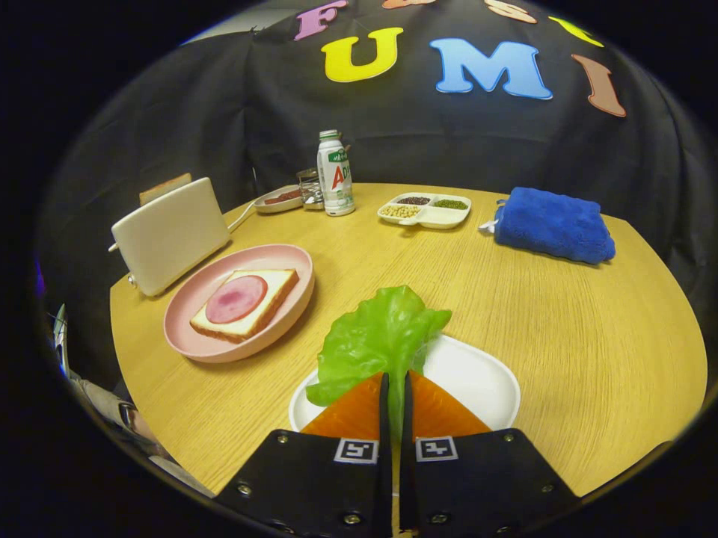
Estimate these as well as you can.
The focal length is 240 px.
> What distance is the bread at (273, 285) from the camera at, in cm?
25.9
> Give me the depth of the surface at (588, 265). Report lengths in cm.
22.6
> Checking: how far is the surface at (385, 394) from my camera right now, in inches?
4.3
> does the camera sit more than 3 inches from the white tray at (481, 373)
Yes
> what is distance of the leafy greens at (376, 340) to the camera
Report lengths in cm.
16.6
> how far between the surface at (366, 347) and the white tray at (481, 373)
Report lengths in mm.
87
